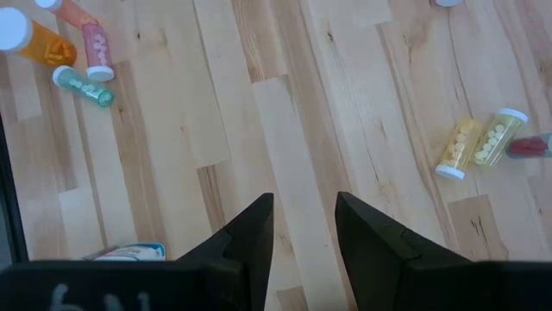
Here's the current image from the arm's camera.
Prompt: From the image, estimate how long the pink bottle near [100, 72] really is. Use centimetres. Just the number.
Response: 7

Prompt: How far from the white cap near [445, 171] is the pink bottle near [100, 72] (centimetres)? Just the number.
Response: 40

